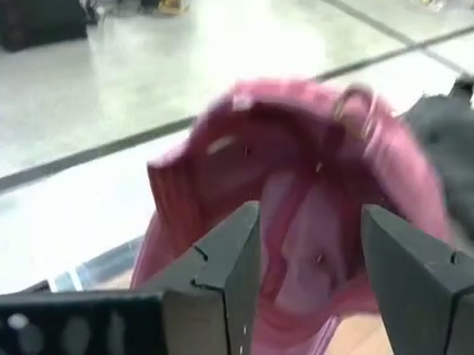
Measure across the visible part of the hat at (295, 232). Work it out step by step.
True size: about 14.8 cm
Endpoints: (194, 125), (371, 313)
Size in pixels = sqrt((371 - 194)^2 + (313 - 125)^2) = 258 px
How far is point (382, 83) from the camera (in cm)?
242.7
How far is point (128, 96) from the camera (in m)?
2.00
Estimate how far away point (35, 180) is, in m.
1.53
